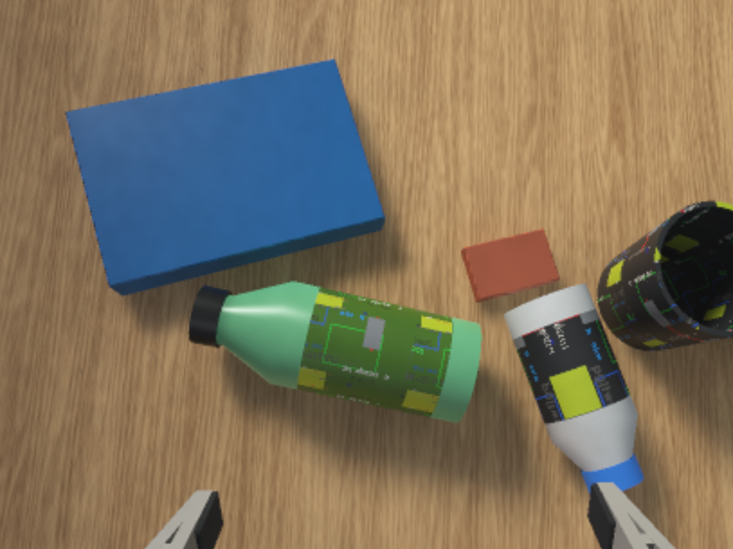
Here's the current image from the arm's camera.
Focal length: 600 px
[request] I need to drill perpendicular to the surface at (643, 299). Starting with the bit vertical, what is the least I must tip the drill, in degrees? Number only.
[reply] 88
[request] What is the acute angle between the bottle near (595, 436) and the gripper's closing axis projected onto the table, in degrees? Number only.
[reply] 71
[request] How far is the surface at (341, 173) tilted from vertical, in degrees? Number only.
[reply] 90
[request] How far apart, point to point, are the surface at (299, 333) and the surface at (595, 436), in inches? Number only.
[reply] 6.2
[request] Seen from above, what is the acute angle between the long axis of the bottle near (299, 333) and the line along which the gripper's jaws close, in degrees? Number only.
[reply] 12
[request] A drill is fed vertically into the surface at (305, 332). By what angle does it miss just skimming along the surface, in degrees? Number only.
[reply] 87
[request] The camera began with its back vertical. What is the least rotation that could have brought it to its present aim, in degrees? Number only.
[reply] 74
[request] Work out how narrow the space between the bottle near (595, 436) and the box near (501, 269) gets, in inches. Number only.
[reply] 0.4
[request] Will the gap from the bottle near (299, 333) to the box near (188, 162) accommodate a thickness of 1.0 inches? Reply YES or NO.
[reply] NO
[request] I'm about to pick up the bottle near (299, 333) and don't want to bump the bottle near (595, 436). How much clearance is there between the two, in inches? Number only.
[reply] 0.8
